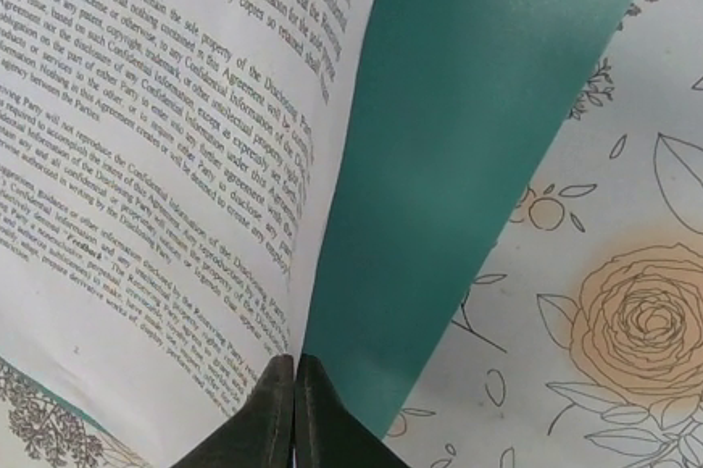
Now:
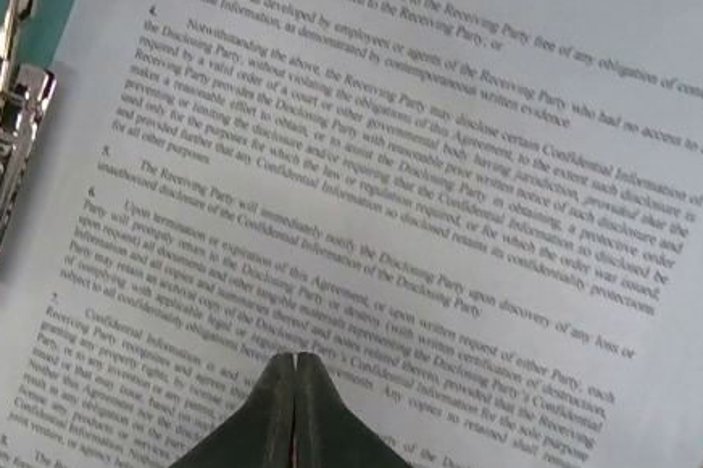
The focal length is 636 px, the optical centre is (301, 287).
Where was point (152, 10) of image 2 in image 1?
out of view
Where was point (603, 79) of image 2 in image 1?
out of view
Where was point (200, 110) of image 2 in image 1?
out of view
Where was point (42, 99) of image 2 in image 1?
out of view
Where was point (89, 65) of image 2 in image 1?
out of view
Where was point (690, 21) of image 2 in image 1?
out of view
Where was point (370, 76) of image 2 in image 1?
out of view
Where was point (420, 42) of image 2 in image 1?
out of view
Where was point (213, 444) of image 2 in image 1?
on the gripper
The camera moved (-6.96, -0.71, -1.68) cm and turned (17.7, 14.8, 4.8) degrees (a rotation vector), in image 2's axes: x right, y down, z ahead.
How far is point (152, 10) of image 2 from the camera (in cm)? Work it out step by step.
Same point in image 1: out of view, so can't triangulate
Estimated depth ≈ 19.6 cm
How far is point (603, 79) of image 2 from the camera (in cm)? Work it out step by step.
Same point in image 1: out of view, so can't triangulate
Estimated depth ≈ 17.8 cm
